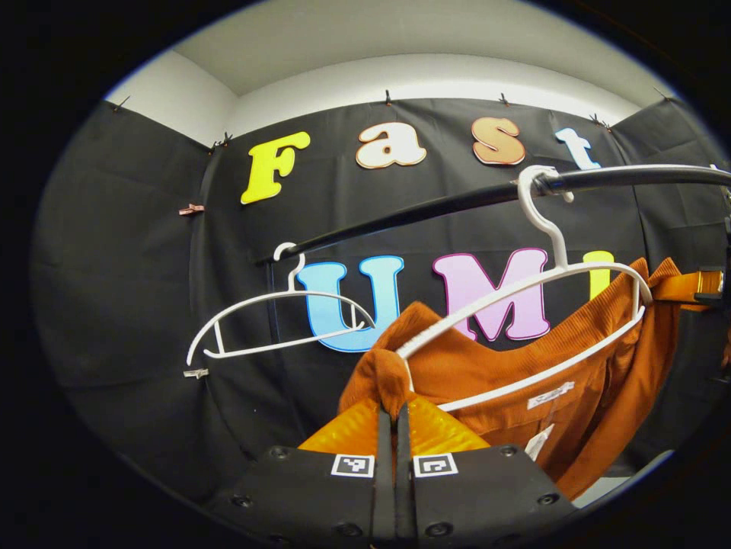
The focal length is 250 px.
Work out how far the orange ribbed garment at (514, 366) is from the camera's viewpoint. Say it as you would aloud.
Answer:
fifteen centimetres
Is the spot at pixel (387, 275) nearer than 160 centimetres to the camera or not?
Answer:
yes
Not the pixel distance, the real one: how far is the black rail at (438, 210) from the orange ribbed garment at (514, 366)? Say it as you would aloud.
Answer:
seventeen centimetres
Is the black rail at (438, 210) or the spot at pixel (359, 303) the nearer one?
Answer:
the black rail at (438, 210)
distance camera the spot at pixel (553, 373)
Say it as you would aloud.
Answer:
fourteen centimetres
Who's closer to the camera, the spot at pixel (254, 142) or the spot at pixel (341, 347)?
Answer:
the spot at pixel (341, 347)
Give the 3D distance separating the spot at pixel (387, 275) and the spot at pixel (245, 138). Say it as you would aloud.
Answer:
one hundred seven centimetres
